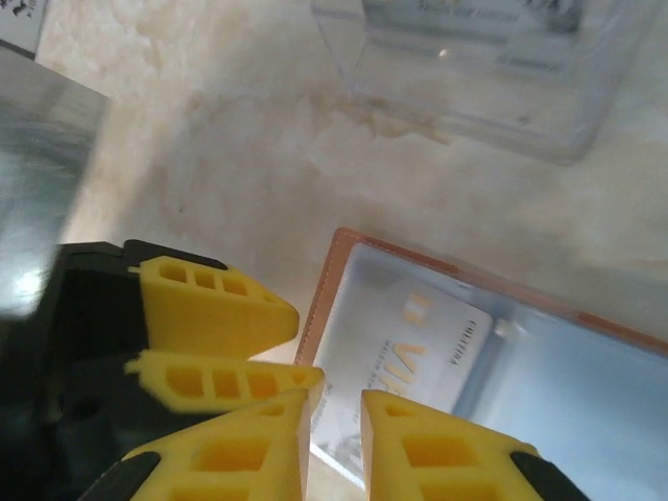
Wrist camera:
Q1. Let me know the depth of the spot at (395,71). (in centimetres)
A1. It's 18.6 centimetres away.

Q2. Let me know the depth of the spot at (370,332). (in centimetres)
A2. It's 17.2 centimetres away.

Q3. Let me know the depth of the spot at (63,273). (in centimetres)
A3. It's 12.3 centimetres away.

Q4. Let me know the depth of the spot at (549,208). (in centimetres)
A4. It's 14.9 centimetres away.

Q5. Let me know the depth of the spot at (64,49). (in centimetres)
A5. It's 35.9 centimetres away.

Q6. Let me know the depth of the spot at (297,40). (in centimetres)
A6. It's 21.8 centimetres away.

